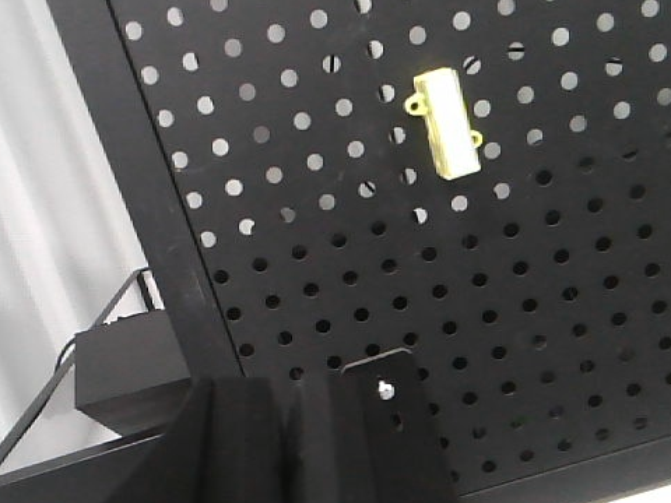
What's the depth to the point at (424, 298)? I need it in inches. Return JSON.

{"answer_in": 10.8}

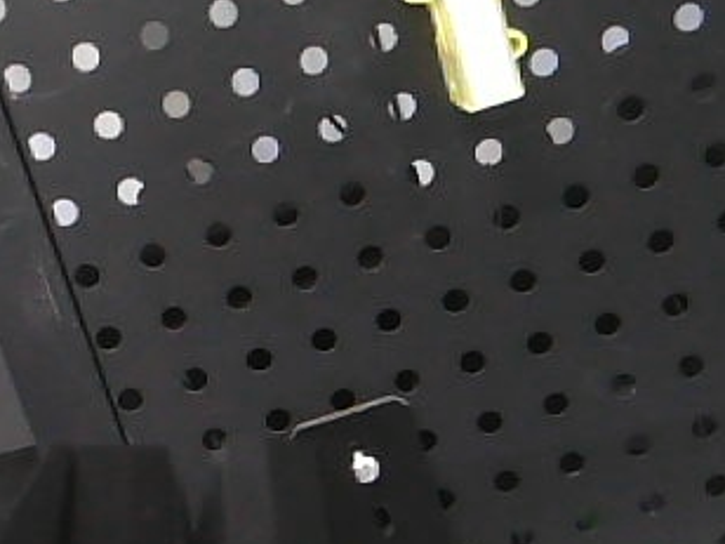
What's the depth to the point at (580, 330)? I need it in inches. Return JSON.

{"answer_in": 11.1}

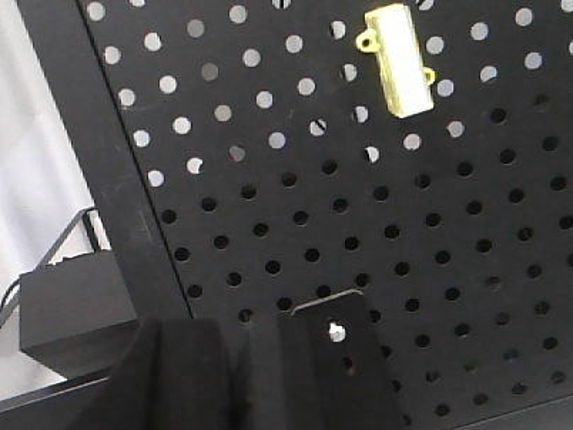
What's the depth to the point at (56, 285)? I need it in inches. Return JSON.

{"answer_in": 13.3}

